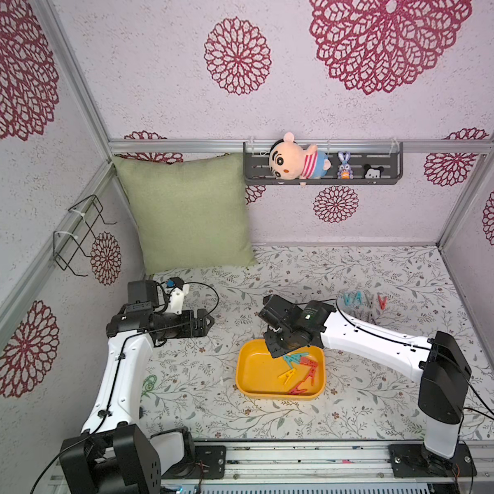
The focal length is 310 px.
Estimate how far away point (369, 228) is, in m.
1.246
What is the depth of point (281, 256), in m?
1.206
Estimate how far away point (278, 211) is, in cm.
117.7
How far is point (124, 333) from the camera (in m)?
0.536
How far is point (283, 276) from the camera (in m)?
1.148
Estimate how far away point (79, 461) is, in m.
0.383
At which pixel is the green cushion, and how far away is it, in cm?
(208, 199), 96.7 cm
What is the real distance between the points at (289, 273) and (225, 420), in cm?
54.6
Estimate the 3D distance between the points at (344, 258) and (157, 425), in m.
0.833
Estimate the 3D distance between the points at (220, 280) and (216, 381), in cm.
37.6
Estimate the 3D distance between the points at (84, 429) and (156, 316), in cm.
22.8
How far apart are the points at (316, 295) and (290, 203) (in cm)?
35.8
